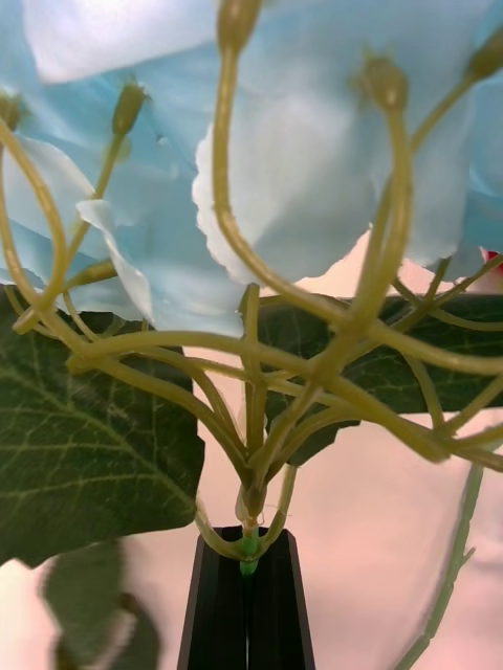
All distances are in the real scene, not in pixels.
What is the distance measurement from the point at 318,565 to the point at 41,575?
0.15 meters

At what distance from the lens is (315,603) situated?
22.5 centimetres

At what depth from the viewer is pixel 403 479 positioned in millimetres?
225

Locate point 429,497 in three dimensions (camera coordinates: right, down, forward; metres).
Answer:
(0.100, 0.091, 0.227)

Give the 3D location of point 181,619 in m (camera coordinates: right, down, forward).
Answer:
(-0.036, 0.154, 0.220)

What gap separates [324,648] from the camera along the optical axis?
0.745 feet

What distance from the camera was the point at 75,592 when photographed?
0.678 ft

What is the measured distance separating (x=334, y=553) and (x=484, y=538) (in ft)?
0.28

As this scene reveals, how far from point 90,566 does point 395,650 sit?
17.6 centimetres

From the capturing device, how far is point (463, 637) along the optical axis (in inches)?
9.17

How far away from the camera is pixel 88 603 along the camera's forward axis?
0.678 feet

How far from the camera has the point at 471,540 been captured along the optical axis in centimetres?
23.0

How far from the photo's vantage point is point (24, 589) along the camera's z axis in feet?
0.70

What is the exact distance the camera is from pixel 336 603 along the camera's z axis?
226 mm

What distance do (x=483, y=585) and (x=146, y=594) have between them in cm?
19.0

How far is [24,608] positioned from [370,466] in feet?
0.65

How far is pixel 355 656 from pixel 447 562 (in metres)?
0.07

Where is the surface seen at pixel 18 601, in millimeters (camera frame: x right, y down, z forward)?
(-121, 140, 212)
